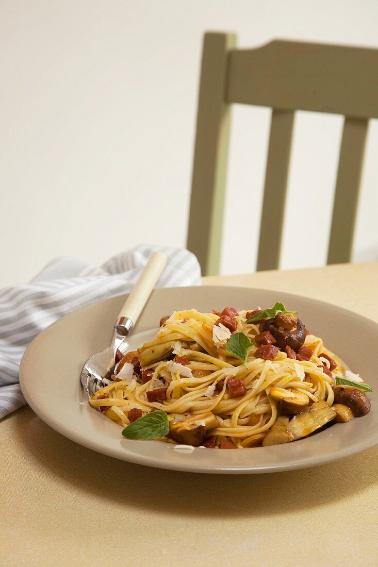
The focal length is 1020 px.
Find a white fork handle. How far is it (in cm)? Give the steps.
Position in the image: (142, 290)
Edge pixels: (122, 326), (162, 252)
Size in the image = √((162 - 122)² + (326 - 252)²) = 84 px
Actual size ≈ 6.1 cm
Distance from the camera = focal length · actual size / size in the image = 1020 · 6.1 / 84 = 74.1 cm
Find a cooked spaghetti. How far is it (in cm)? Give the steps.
Position in the image: (228, 381)
Edge pixels: (92, 397), (360, 379)
Size in the image = √((360 - 92)² + (397 - 379)²) = 269 px
Actual size ≈ 16.6 cm
Distance from the camera = focal length · actual size / size in the image = 1020 · 16.6 / 269 = 62.9 cm
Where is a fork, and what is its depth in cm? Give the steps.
Position in the image: (122, 327)
Edge pixels: (86, 392), (162, 251)
Size in the image = √((162 - 86)² + (392 - 251)²) = 160 px
Actual size ≈ 11.0 cm
Distance from the camera = focal length · actual size / size in the image = 1020 · 11.0 / 160 = 70.1 cm
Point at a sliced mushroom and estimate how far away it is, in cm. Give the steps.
Position in the image: (299, 424)
Edge pixels: (263, 442), (333, 409)
Size in the image = √((333 - 263)² + (442 - 409)²) = 77 px
Actual size ≈ 4.4 cm
Distance from the camera = focal length · actual size / size in the image = 1020 · 4.4 / 77 = 58.3 cm
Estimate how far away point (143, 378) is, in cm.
64.2
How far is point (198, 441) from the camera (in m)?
0.578
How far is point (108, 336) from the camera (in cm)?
69.9
